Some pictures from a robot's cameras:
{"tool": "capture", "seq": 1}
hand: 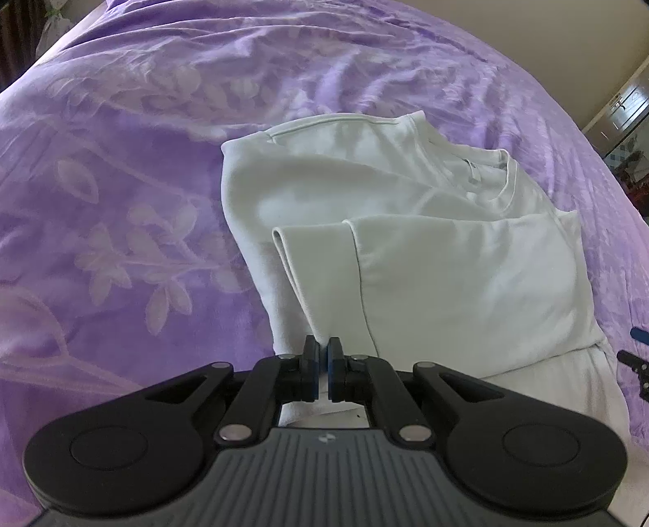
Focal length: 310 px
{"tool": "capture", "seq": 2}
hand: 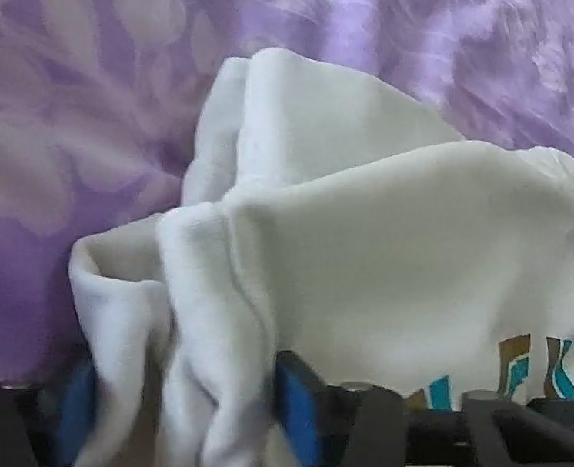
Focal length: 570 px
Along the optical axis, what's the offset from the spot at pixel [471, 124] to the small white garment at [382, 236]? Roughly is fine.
-5 in

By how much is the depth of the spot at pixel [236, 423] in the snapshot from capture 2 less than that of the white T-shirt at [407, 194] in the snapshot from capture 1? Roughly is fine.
5 in

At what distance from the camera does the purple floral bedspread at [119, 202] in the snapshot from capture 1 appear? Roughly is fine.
7 in

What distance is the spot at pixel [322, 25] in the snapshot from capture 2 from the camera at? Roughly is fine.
10 in

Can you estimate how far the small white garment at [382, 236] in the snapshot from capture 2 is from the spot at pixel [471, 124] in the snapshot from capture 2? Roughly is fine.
6 in

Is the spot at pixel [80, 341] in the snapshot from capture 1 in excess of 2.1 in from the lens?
yes

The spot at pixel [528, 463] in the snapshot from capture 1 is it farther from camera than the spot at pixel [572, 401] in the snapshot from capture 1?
no

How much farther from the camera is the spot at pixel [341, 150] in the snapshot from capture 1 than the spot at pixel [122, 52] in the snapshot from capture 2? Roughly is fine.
3 in

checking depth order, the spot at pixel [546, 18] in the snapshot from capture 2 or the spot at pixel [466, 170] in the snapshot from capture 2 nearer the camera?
the spot at pixel [466, 170] in the snapshot from capture 2

